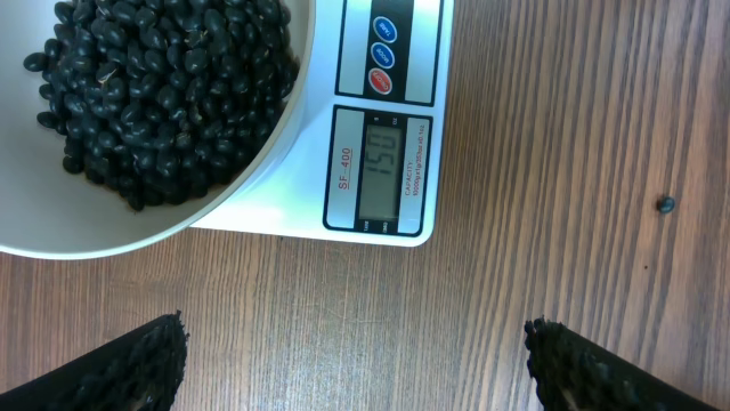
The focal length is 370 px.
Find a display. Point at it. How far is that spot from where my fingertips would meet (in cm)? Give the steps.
Where the fingertips would meet: at (363, 337), depth ≈ 9.5 cm
Display: at (379, 188), depth ≈ 20.4 cm
Ahead = object depth − fingertip depth = 20.4 − 9.5 = 10.9 cm
Right of the fingertips ≈ 0.8 cm
Down from the fingertips ≈ -4.3 cm
Straight-line distance = √(ahead² + right² + down²) = √(10.9² + 0.8² + (-4.3)²) = 11.7 cm
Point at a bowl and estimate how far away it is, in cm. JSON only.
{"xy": [70, 220], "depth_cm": 15.1}
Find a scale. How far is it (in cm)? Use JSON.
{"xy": [348, 190], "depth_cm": 20.2}
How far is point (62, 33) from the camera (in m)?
0.18
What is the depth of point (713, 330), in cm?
21.8
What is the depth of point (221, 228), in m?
0.20
